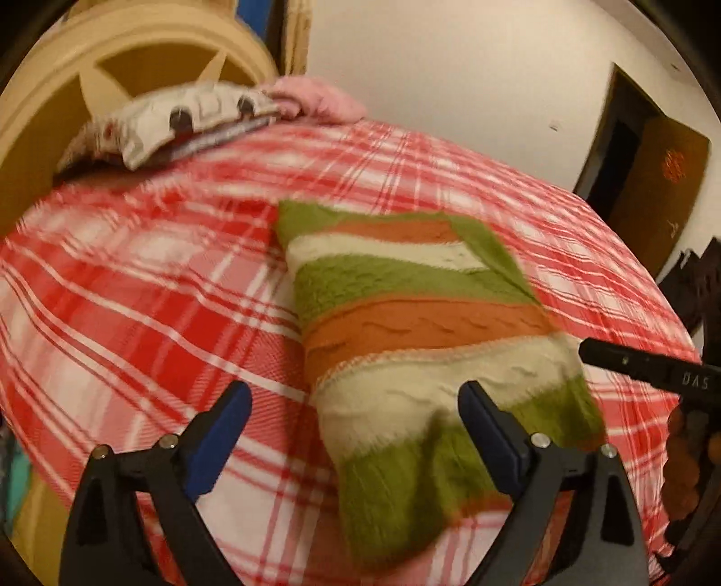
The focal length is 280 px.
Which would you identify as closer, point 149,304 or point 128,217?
point 149,304

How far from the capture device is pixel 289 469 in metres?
0.126

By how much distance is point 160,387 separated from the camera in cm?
13.9

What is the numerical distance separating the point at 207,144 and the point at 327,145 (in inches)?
11.20

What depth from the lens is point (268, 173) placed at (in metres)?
0.399

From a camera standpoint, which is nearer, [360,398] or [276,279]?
[360,398]

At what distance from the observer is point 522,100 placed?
133.3 cm

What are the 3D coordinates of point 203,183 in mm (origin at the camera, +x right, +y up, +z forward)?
(-230, 191, 348)

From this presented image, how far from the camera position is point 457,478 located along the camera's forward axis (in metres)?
0.096

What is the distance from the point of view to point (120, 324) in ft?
0.525

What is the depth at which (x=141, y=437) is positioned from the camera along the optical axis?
0.118 m

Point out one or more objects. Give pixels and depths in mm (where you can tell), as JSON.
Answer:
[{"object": "pink cloth", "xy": [315, 102], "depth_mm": 778}, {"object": "small knitted garment", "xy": [405, 316], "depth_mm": 142}, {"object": "dark doorway", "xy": [617, 165]}, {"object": "folded patterned white cloth", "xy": [180, 122], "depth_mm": 350}]

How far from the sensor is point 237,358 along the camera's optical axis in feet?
0.542

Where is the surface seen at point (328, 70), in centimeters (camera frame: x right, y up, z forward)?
(-16.1, 156.5, 131.4)

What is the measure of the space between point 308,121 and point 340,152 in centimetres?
44.1

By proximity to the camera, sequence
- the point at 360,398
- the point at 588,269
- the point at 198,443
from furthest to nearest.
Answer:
the point at 588,269, the point at 360,398, the point at 198,443

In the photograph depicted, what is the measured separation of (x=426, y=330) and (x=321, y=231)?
0.404ft

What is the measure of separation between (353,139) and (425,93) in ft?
4.550
